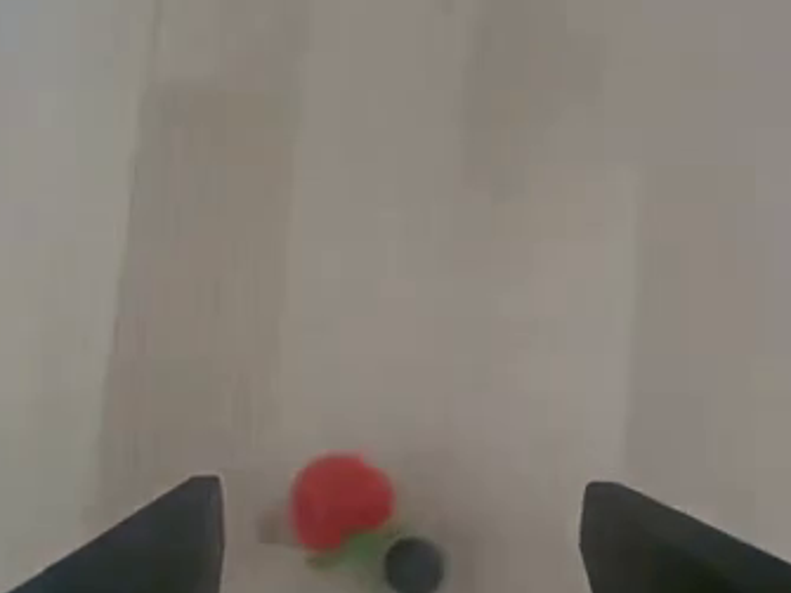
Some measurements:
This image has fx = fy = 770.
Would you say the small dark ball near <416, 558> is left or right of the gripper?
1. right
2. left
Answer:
1
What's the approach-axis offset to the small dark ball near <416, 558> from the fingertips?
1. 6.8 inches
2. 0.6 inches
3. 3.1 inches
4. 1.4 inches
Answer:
3
